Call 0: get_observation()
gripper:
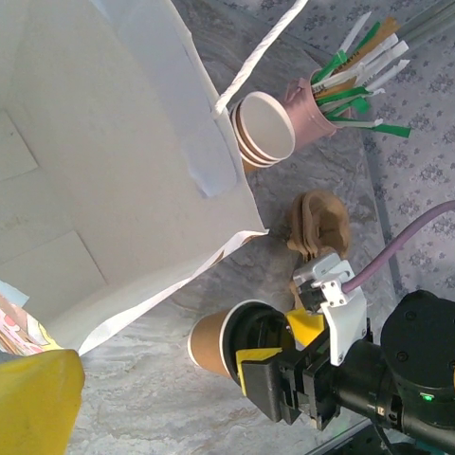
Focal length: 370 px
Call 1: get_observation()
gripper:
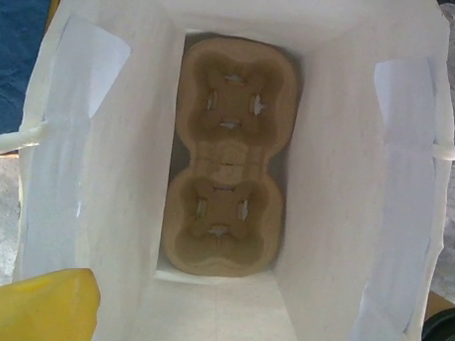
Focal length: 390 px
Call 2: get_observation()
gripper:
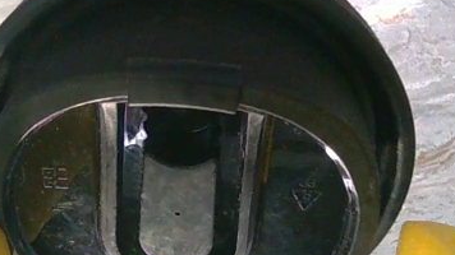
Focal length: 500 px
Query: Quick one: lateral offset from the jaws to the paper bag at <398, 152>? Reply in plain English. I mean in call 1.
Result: Probably 47 mm to the right.
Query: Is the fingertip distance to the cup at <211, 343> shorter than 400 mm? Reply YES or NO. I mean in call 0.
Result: YES
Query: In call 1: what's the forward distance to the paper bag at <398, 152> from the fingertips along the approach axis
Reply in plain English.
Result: 82 mm forward.
